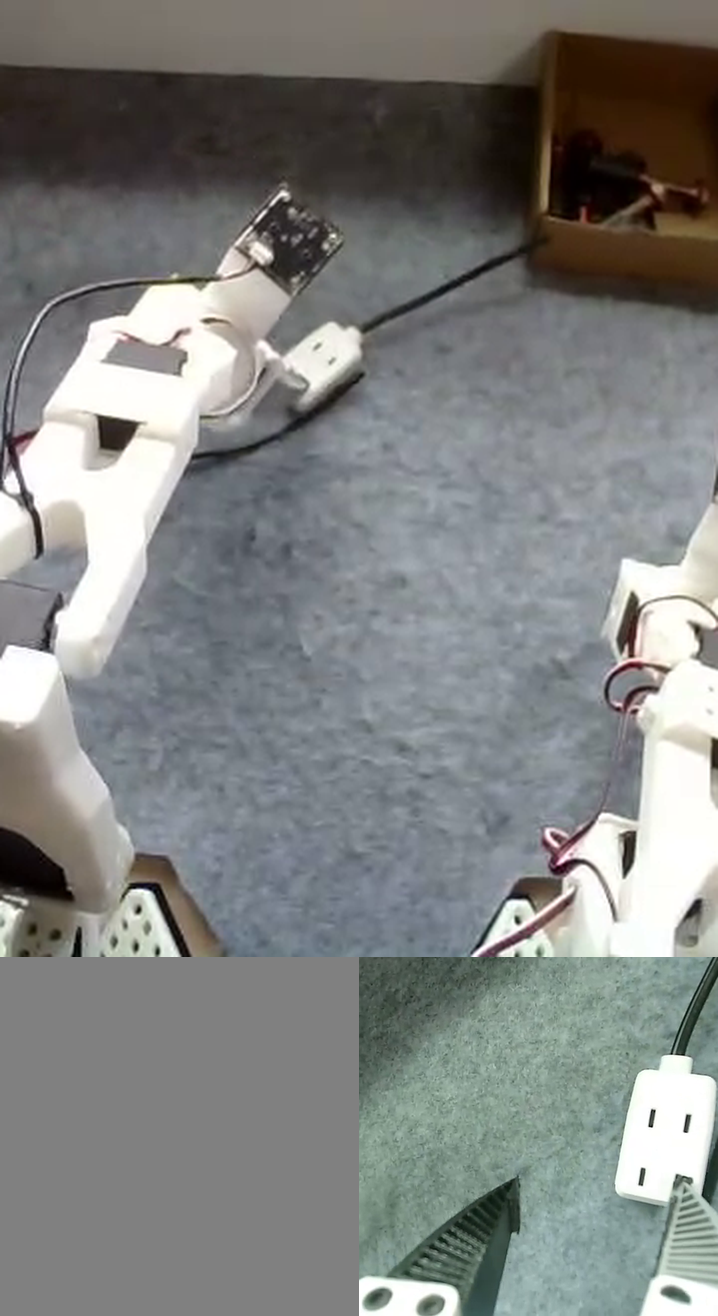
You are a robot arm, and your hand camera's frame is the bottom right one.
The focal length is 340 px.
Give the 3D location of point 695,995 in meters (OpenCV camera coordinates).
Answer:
(0.066, -0.060, 0.145)

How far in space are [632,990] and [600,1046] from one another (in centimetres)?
3.0

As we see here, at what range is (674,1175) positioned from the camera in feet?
0.40

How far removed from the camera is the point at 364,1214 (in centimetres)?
19.5

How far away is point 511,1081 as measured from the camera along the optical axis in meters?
0.17

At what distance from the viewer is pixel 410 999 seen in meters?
0.21

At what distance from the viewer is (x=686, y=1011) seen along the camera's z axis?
0.15m

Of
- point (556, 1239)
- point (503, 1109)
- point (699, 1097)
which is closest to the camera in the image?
point (699, 1097)

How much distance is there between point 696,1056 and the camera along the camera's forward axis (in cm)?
14.5

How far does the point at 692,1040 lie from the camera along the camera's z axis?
0.481 ft

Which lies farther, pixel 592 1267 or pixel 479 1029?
pixel 479 1029

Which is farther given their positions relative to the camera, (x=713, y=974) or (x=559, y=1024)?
(x=559, y=1024)

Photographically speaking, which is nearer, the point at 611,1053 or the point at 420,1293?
the point at 420,1293

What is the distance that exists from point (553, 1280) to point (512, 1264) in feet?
0.07

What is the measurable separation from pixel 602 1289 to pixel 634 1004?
0.13 m

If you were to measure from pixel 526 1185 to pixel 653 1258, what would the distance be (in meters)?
0.06

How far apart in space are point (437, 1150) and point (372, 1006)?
115mm

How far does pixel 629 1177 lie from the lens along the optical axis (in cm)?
12.6

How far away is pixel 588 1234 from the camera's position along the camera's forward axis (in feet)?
0.48

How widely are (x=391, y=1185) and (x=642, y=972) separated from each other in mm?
172

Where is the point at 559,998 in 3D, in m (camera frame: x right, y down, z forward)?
(0.010, -0.071, 0.173)

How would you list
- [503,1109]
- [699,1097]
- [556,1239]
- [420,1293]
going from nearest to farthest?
1. [420,1293]
2. [699,1097]
3. [556,1239]
4. [503,1109]

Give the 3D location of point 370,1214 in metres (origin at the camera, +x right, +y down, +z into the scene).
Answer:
(-0.097, 0.045, 0.193)
